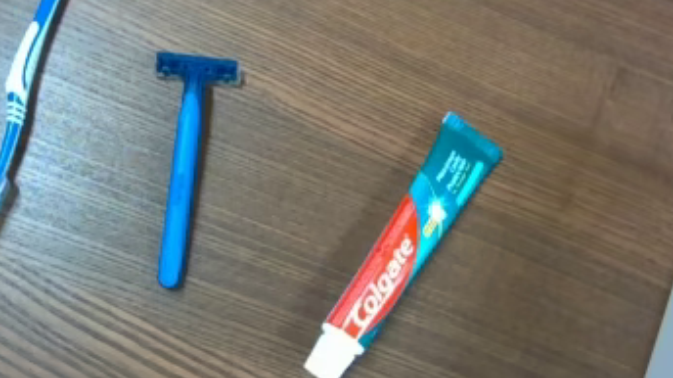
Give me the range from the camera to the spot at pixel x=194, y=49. Approximately 318 millimetres
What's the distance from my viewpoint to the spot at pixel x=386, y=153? Approximately 326 millimetres
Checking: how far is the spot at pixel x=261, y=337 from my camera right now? Approximately 298 millimetres
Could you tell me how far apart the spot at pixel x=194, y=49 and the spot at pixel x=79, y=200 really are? Approximately 95 millimetres
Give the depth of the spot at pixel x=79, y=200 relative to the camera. Approximately 294 millimetres
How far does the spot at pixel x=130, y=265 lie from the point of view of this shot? Approximately 293 millimetres
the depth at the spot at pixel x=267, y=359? Approximately 297 millimetres
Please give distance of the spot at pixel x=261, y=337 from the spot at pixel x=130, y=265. Approximately 71 millimetres
